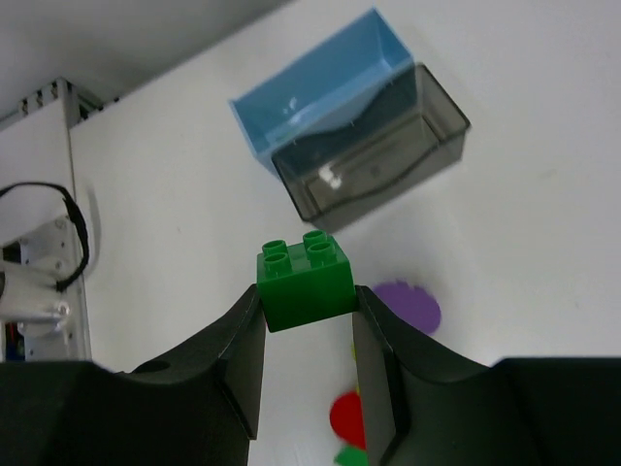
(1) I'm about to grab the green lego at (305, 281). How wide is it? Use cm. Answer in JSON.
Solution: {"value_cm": 3.1}
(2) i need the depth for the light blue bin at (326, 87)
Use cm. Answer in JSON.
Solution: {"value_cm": 41.5}
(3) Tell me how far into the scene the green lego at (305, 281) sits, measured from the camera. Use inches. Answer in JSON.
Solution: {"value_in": 4.9}
